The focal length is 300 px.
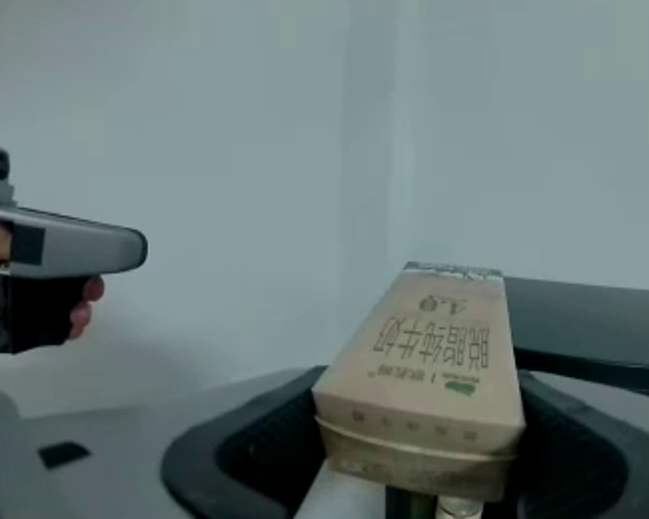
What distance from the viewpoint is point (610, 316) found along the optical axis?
0.240 metres

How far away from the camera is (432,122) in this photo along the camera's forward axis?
1.886ft

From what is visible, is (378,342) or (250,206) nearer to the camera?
(378,342)

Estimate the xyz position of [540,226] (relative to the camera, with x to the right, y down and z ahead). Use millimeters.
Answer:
(386, -55, 449)

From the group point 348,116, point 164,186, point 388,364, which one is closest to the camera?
point 388,364

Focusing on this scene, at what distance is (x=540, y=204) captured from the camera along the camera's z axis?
444mm

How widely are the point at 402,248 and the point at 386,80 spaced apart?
0.374 m

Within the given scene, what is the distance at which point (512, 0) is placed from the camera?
16.06 inches

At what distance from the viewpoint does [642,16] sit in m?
0.237

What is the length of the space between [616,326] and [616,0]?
24.25 inches

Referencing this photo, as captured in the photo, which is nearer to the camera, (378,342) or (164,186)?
(378,342)

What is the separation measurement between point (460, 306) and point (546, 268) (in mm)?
492

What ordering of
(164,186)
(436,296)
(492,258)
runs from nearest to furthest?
1. (436,296)
2. (164,186)
3. (492,258)

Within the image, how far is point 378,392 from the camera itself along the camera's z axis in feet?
0.245

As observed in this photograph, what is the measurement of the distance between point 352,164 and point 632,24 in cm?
65.5

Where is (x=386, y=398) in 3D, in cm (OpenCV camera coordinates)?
(1.4, 3.5, 7.3)

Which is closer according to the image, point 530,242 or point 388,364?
point 388,364

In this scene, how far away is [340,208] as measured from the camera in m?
0.695

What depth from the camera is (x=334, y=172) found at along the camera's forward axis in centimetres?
68.6

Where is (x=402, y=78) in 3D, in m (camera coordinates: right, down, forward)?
(0.151, -0.395, 0.574)

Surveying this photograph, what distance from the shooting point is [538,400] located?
0.059m

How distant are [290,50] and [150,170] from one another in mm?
360

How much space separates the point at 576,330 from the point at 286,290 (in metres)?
0.523
